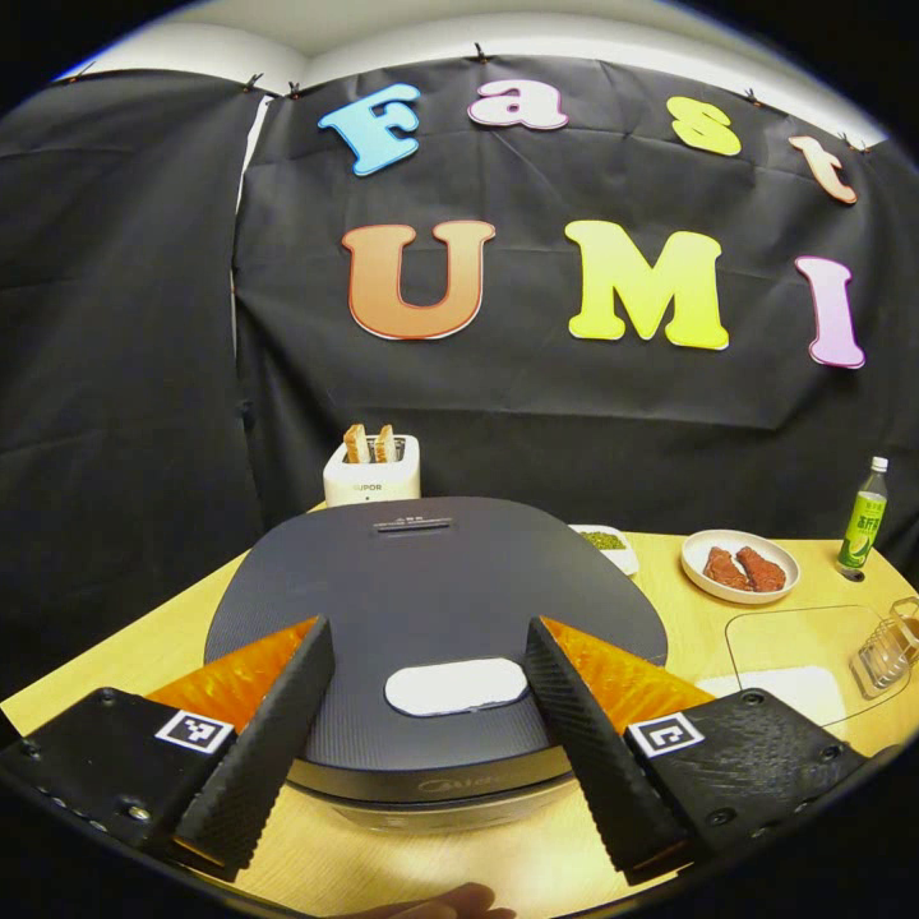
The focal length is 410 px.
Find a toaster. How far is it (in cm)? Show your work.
Location: (372, 470)
Endpoints: (323, 474), (419, 465)
Apparent span = sqrt((419 - 323)^2 + (474 - 465)^2) = 96 px
True span ≈ 12.7 cm
Depth = focal length * true span / apparent span = 410 * 12.7 / 96 = 54.2 cm
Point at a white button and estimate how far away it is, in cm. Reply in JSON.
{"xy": [455, 684], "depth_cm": 12.9}
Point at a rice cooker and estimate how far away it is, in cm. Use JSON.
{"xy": [449, 580], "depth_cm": 20.2}
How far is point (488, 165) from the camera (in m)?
0.638
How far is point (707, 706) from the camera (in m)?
0.067
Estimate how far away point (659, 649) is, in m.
0.138
